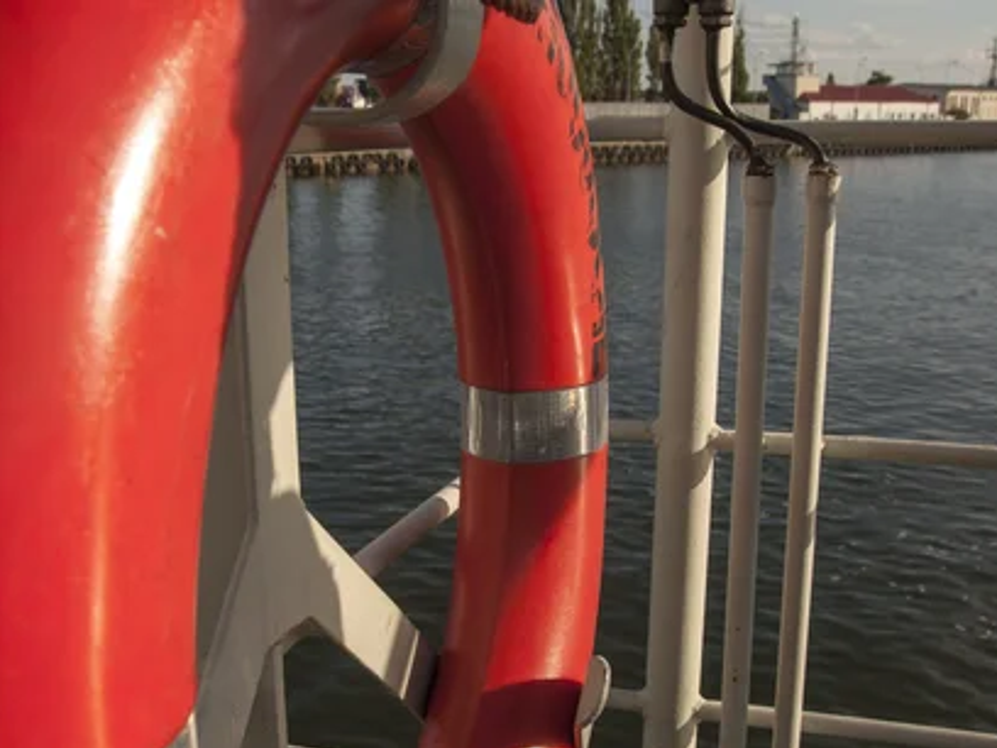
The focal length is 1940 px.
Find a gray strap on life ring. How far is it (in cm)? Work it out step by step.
Pixel: (536, 424)
Endpoints: (463, 429), (607, 419)
Apparent span = √((607 - 463)² + (429 - 419)²) = 144 px
Physical span ≈ 11.5 cm
Distance = focal length · physical span / apparent span = 1940 · 11.5 / 144 = 154.9 cm
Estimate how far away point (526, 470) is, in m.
1.554
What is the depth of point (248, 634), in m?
1.368
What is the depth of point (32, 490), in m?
1.046
